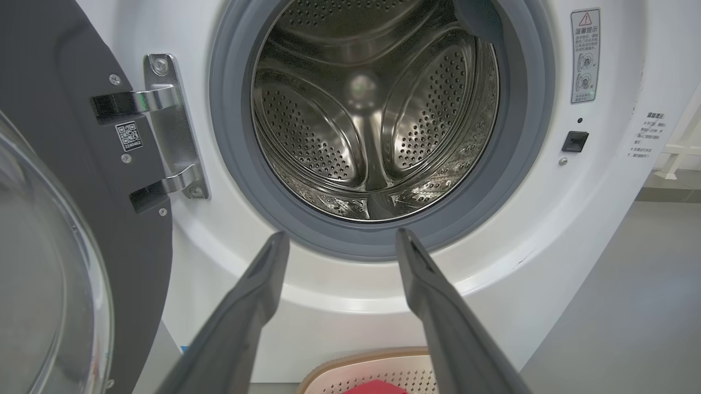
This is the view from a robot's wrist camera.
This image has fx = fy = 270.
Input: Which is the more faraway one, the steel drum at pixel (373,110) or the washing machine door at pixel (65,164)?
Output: the steel drum
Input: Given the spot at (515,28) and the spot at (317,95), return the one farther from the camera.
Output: the spot at (317,95)
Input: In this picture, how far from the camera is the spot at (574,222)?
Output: 0.290 m
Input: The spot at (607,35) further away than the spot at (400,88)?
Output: no
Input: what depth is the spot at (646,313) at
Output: 0.596 m
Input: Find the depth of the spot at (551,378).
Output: 0.471 m
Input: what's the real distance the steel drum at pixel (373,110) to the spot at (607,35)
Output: 0.388 m
